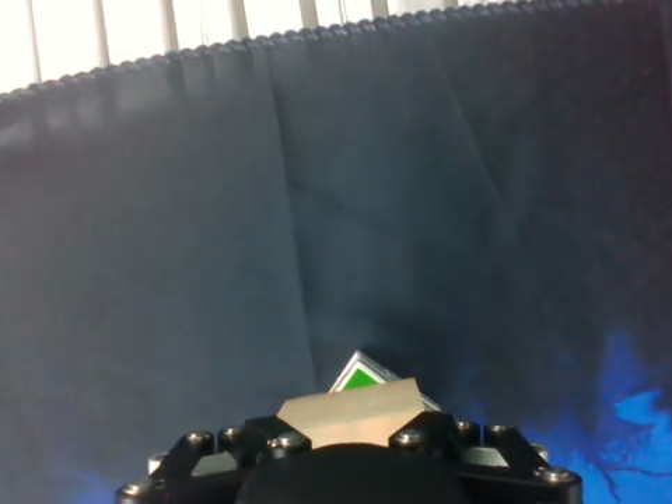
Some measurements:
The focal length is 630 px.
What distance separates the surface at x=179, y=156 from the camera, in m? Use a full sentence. The scene depth at the surface at x=179, y=156 is 0.354 m.
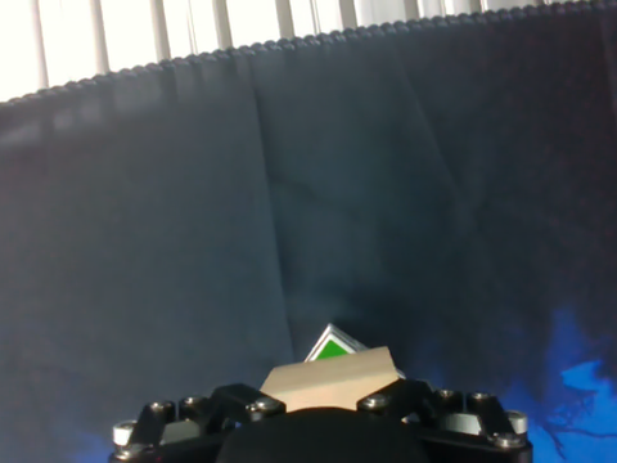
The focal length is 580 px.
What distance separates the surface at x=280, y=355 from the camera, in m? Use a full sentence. The scene depth at the surface at x=280, y=355 is 0.355 m.
